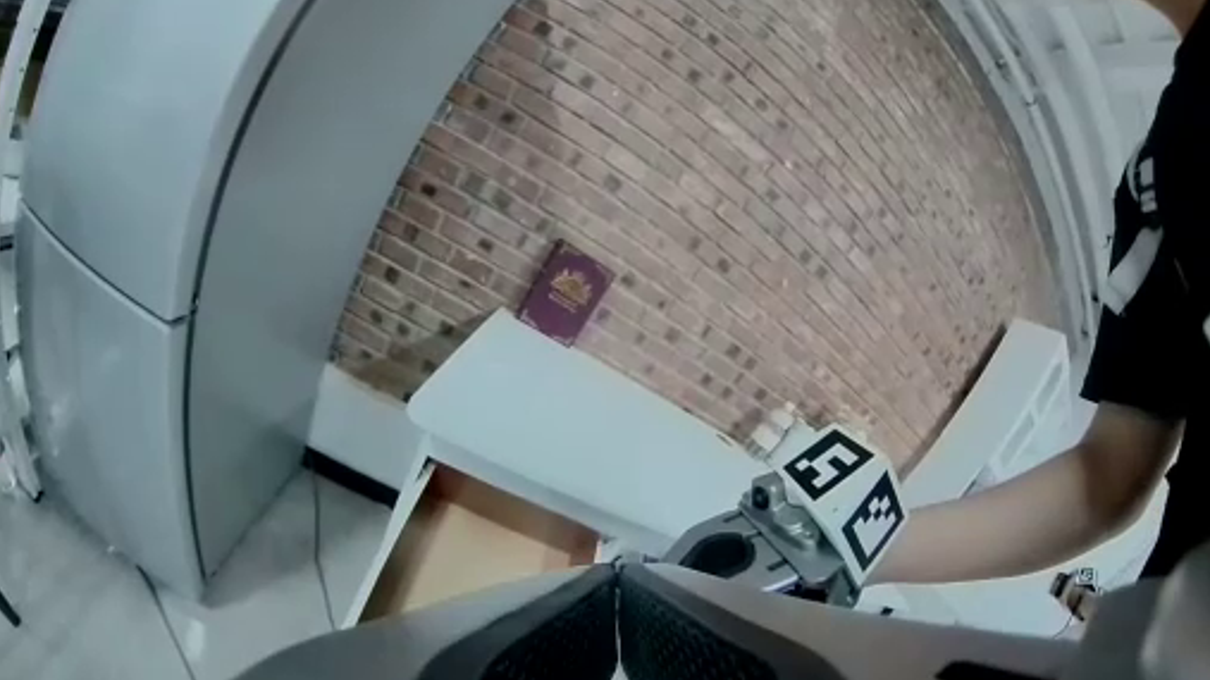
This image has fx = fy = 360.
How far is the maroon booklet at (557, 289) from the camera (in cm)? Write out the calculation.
Real size ≈ 15.5 cm
Edges: (537, 277), (592, 310)
Apparent size = √((592 - 537)² + (310 - 277)²) = 64 px
Distance from the camera = focal length · real size / apparent size = 360 · 15.5 / 64 = 87.2 cm
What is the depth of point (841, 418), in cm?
103.2
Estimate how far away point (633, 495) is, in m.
0.485
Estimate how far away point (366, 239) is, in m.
0.677
